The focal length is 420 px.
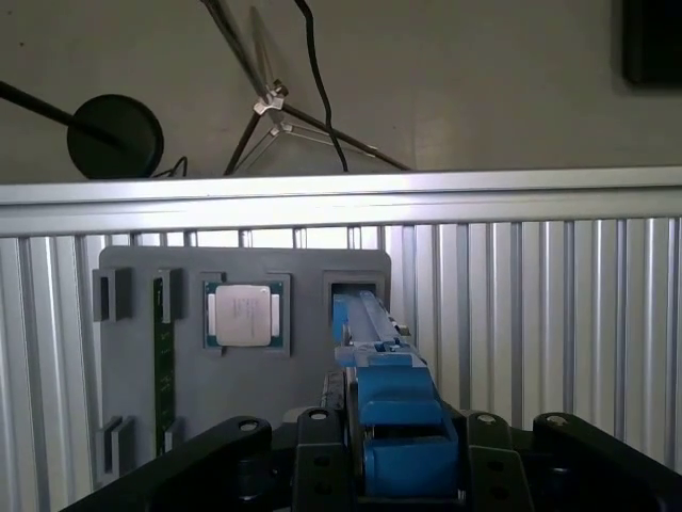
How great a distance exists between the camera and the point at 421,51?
1116mm

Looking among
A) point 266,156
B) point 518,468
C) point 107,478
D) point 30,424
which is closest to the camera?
point 518,468

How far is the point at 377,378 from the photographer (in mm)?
119

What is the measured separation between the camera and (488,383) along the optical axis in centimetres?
31.5

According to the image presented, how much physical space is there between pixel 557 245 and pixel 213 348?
26.1cm

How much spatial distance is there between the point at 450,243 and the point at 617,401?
177mm

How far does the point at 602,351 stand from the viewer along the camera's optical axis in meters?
0.317

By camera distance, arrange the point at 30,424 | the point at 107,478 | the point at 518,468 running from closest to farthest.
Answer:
the point at 518,468 < the point at 107,478 < the point at 30,424

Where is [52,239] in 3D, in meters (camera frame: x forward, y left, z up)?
(0.301, 0.207, 0.016)

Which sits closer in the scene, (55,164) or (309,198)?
(309,198)

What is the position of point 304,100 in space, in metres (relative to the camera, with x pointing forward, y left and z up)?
(1.113, 0.095, 0.426)

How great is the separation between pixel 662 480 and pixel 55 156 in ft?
4.481

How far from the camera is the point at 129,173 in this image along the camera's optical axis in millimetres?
1097

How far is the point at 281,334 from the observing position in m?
0.291

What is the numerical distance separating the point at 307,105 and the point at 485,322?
94.4 centimetres

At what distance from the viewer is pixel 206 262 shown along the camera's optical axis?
11.66 inches

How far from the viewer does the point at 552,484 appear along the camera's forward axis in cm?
10.9

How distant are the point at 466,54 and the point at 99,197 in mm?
1091

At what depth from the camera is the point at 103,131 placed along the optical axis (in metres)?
1.066

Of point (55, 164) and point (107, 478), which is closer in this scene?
point (107, 478)

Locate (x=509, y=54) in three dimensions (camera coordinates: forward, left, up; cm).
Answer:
(112.2, -45.5, 55.5)

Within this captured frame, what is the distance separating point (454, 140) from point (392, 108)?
0.608 feet

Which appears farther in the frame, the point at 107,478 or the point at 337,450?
the point at 107,478
